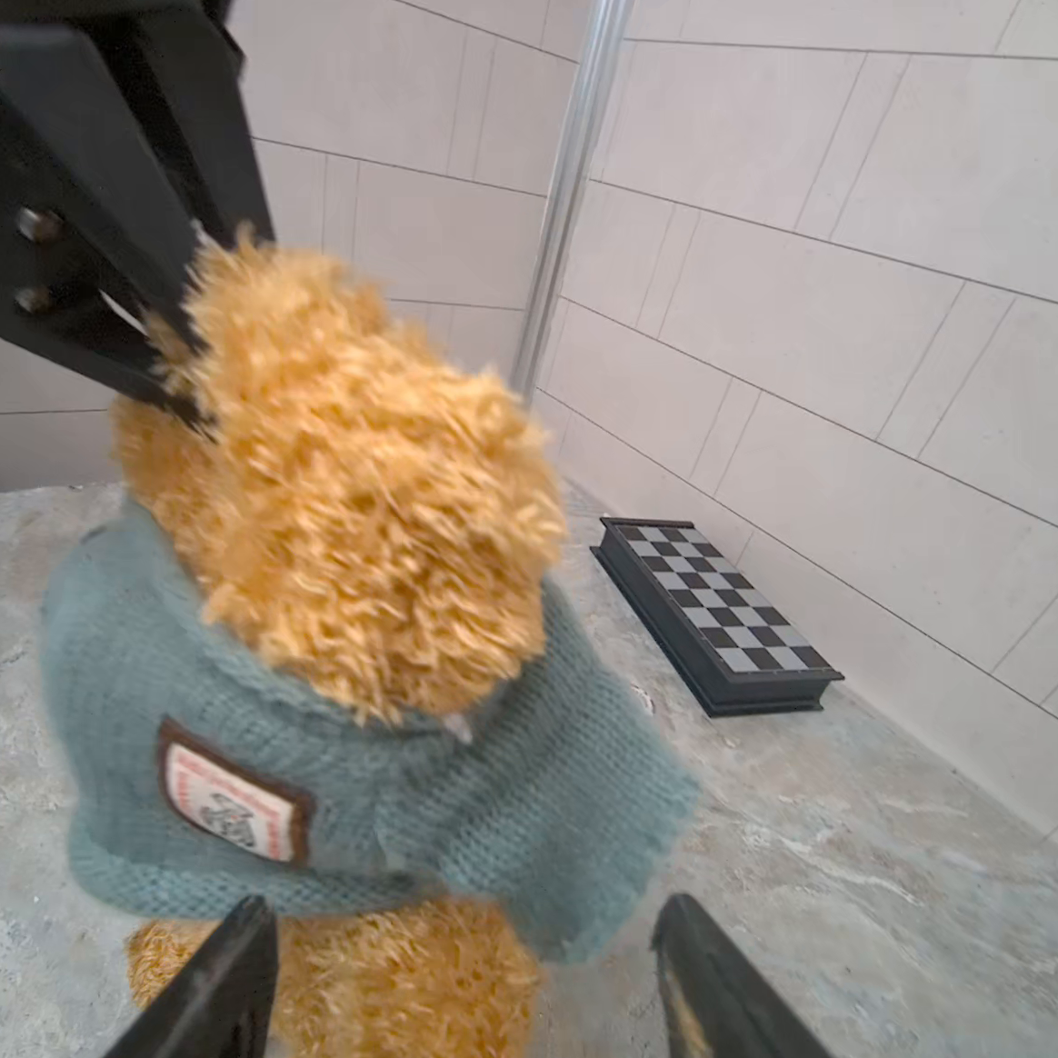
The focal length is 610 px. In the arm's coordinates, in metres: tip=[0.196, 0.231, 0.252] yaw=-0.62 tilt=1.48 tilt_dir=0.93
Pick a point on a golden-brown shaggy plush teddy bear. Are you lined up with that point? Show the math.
Golden-brown shaggy plush teddy bear: at (360, 504)
Where the gripper would land if lowered straight down: below the image
Error right in the image ≈ -0.022 m
Error up in the image ≈ 0.026 m
Image right, in the arm's axes = (cos(yaw), sin(yaw)) = (cos(-0.62), sin(-0.62)) = (0.814, -0.581)
Image up, in the arm's axes = (-sin(yaw), cos(yaw)) = (0.581, 0.814)
Move = error right × image right + error up × image up = -0.022 × (0.814, -0.581) + 0.026 × (0.581, 0.814) = (-0.003, 0.034) m
Goal = tip + move = (0.196, 0.231) + (-0.003, 0.034) = (0.193, 0.265) m
Distance to move = √((-0.003)² + 0.034²) = 0.034 m
Lined up (within 0.02 m)? 0.034 ≥ 0.02, so no
